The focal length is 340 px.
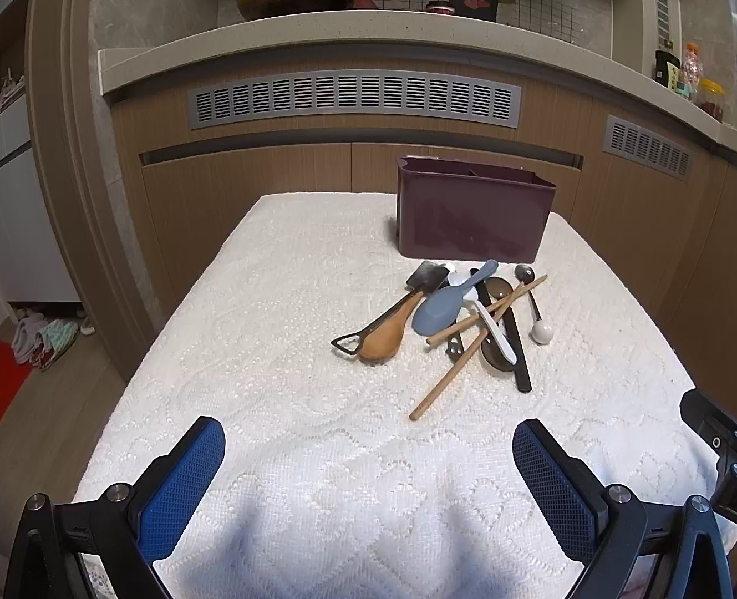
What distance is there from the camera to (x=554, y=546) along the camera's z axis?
0.135 m

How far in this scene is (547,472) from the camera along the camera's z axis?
0.078m

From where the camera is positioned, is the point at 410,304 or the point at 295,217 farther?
the point at 295,217

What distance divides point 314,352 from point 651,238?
2.624 feet

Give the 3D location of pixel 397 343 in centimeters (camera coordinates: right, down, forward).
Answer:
(2.3, 3.5, 27.0)

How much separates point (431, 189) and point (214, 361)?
0.882 feet

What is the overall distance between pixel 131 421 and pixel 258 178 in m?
0.497

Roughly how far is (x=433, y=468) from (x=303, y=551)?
9.2 cm

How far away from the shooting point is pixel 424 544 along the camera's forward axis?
14.6 centimetres

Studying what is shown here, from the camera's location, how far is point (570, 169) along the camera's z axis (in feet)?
1.758

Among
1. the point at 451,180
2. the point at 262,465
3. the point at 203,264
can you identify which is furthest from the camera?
the point at 203,264

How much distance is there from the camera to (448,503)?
0.166 m

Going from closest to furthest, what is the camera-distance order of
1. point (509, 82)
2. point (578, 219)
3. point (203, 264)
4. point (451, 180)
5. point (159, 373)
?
point (159, 373)
point (451, 180)
point (509, 82)
point (578, 219)
point (203, 264)

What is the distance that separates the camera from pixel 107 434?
0.608 ft

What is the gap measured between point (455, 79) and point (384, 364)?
485mm

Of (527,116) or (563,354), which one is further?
(527,116)

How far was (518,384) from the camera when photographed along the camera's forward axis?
0.239 m

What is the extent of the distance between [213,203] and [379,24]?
1.472 ft

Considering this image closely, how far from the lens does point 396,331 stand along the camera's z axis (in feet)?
0.915

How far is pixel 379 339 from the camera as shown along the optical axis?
26.8 centimetres

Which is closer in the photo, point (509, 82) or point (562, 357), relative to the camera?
point (562, 357)

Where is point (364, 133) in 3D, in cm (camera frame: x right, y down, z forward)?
(-0.6, -28.7, 54.3)

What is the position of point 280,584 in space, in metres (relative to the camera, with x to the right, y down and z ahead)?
(-0.045, 0.144, 0.125)
